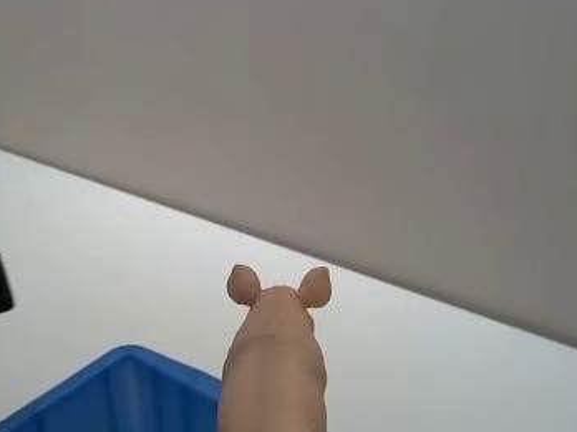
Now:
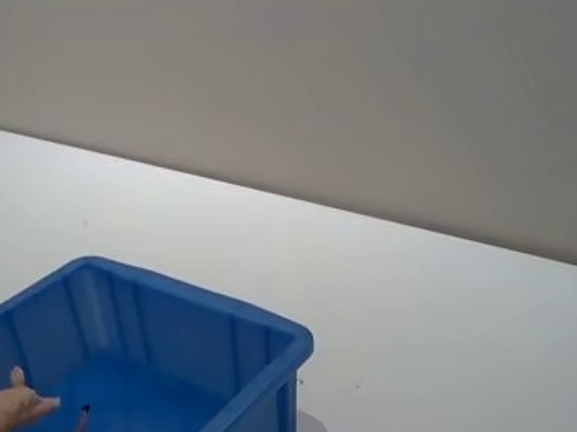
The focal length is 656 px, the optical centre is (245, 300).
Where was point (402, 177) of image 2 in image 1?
[467, 256]
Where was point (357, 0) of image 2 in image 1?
[437, 64]
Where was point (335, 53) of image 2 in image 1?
[406, 117]
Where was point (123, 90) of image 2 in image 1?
[162, 130]
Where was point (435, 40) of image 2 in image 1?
[523, 115]
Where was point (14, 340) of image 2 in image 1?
out of view
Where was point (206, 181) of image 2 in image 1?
[246, 236]
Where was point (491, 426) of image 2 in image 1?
out of view
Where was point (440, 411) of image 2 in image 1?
out of view
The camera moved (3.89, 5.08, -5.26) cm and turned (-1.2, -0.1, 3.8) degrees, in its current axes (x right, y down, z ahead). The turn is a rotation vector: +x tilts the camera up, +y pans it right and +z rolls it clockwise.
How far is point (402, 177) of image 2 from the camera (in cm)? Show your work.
Match in image 1: (467, 256)
Lens distortion: small
Corrected for the turn = (467, 256) rotated by (1.2, 0.1, -3.8) degrees = (465, 227)
Parallax in x = 465 - 402 = 63 px
Pixels from centre = 465 - 245 = 220 px
Depth = (focal length · move right - pixels from centre · move ahead) / parallax = (656 · 3.89 - 220 · (-5.26)) / 63 = (2551.84 - (-1157.2)) / 63 = 3709.04 / 63 = 58.9 cm
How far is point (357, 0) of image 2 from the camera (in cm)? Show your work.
Match in image 1: (437, 64)
Lens distortion: small
Corrected for the turn = (437, 64) rotated by (1.2, 0.1, -3.8) degrees = (423, 36)
Parallax in x = 423 - 357 = 66 px
Pixels from centre = 423 - 245 = 178 px
Depth = (focal length · move right - pixels from centre · move ahead) / parallax = (656 · 3.89 - 178 · (-5.26)) / 66 = (2551.84 - (-936.28)) / 66 = 3488.12 / 66 = 52.9 cm
